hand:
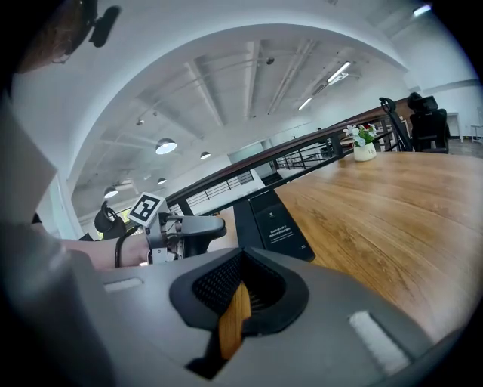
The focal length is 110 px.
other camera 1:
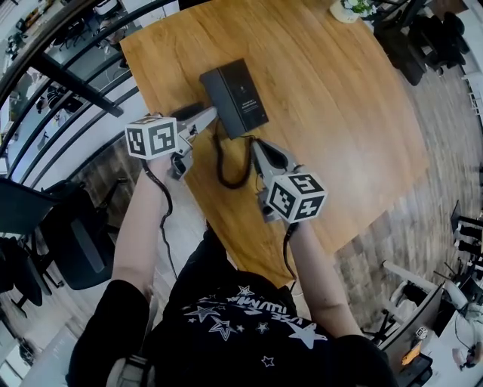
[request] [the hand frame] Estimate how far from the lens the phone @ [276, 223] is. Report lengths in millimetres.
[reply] 217 mm.
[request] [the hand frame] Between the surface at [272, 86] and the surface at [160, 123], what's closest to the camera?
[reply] The surface at [160, 123].
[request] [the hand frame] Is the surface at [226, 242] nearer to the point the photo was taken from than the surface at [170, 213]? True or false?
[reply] False.
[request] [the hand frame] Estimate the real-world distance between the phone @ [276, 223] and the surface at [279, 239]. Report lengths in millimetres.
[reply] 35 mm.
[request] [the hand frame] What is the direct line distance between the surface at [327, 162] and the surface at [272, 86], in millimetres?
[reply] 4467 mm.
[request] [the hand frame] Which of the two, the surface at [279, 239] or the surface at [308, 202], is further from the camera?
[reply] The surface at [308, 202].
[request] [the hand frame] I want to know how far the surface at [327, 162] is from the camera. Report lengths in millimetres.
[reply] 733 mm.
